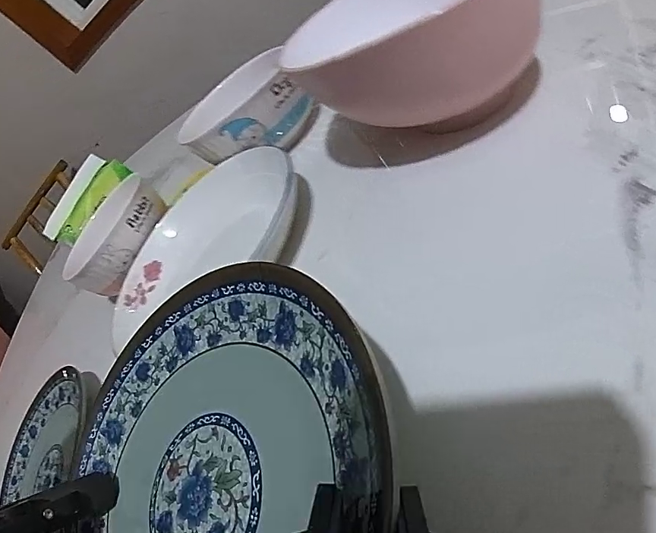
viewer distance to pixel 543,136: 20.9 cm
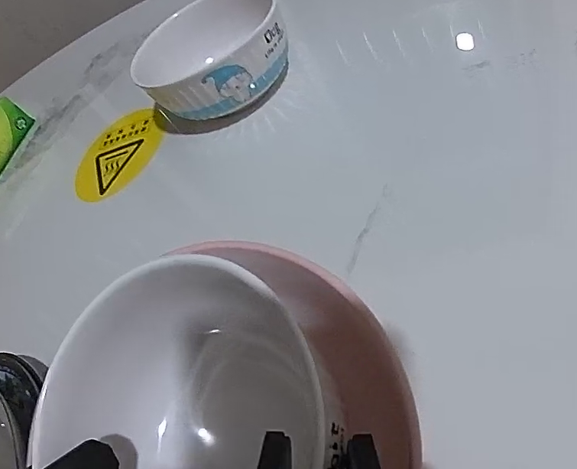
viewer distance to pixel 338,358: 12.5 cm
